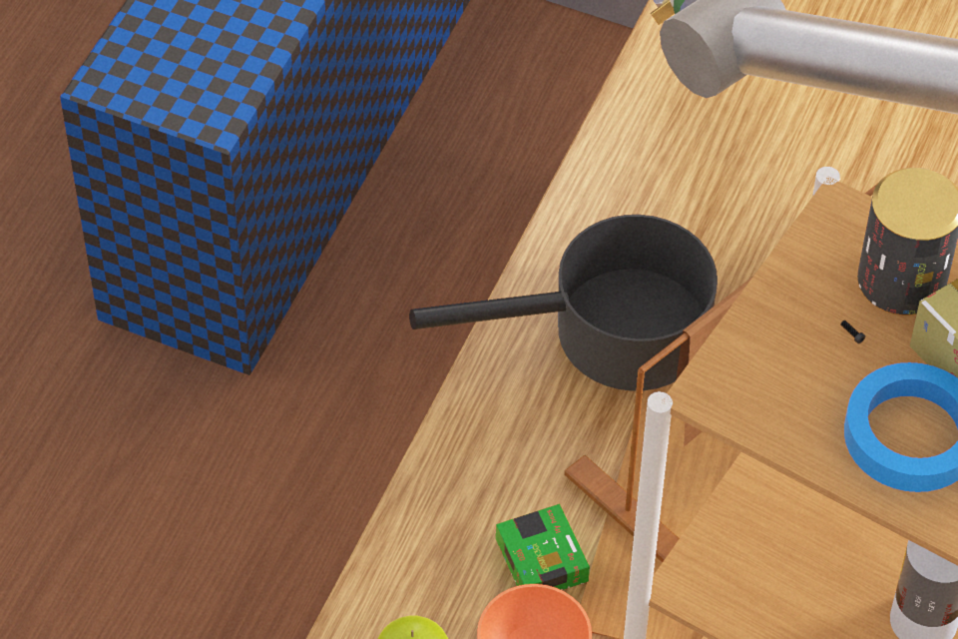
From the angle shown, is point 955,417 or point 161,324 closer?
point 955,417

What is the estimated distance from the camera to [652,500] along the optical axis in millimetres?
2378

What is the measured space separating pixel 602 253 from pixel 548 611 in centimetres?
44.2

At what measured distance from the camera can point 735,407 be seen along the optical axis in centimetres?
227.5

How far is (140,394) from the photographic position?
3.848 metres

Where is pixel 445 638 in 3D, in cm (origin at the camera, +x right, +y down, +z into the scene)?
(-3.3, 31.6, 279.4)

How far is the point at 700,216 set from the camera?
10.437 ft

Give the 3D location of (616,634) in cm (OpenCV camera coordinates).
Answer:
(13.9, 31.9, 285.7)

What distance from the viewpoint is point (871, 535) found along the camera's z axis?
8.405 ft

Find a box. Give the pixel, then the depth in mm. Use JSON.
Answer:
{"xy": [543, 549], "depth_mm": 2880}

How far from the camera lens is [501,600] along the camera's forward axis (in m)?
2.843

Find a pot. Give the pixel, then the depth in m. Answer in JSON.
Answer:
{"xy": [613, 299], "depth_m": 3.103}

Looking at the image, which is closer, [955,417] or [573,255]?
[955,417]

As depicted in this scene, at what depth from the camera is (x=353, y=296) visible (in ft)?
12.963

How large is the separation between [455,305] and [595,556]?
0.301 metres

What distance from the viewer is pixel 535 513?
2.905 meters

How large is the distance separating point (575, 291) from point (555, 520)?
31.7 cm

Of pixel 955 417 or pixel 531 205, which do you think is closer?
pixel 955 417

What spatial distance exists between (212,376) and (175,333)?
3.05 inches
